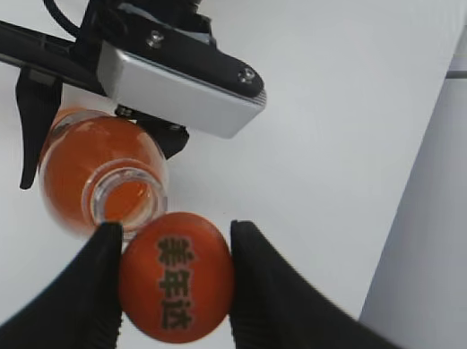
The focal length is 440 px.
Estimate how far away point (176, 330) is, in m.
0.098
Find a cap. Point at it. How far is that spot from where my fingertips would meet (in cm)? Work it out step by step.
Where the fingertips would meet: at (177, 258), depth ~ 12.1 cm
Cap: at (176, 276), depth ~ 9.8 cm
Forward = object depth - fingertip depth = 9.8 - 12.1 = -2.3 cm
Right of the fingertips ~ 0.0 cm
Down from the fingertips ~ -0.1 cm
Straight-line distance = sqrt(forward**2 + right**2 + down**2) = sqrt((-2.3)**2 + 0.0**2 + (-0.1)**2) = 2.3 cm
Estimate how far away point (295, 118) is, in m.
0.456
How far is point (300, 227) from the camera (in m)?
0.473
